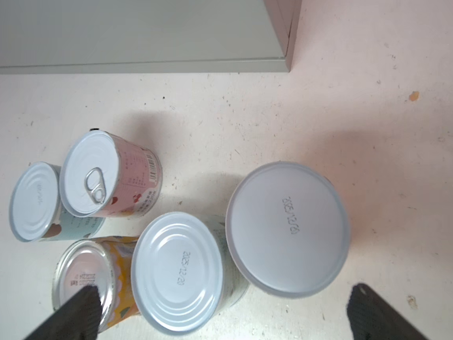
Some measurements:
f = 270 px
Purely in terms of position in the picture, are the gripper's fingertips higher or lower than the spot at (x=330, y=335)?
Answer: Higher
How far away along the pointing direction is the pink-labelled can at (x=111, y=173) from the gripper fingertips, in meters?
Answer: 0.139 meters
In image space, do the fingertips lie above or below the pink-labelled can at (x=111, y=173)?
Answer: Below
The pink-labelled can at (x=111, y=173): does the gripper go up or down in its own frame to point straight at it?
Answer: Down
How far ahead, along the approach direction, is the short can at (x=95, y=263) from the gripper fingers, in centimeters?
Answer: 8.3 centimeters
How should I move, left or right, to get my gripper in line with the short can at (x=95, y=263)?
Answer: Left
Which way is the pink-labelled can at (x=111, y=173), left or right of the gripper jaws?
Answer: Left
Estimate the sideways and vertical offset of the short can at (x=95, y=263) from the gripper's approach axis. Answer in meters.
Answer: 0.095 meters to the left and 0.077 meters down
